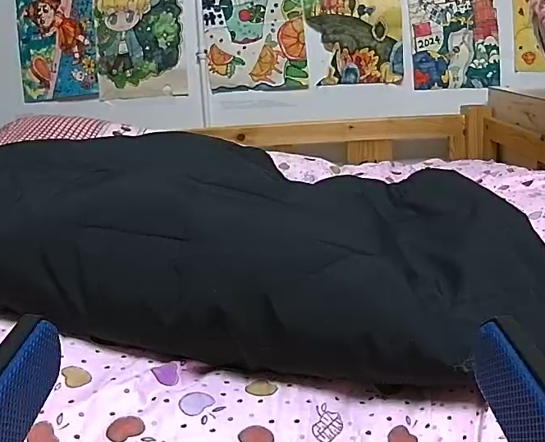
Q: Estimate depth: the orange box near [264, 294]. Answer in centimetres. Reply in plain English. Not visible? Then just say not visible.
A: not visible
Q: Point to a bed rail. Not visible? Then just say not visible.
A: [341, 137]
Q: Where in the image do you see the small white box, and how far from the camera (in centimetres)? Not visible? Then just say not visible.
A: not visible
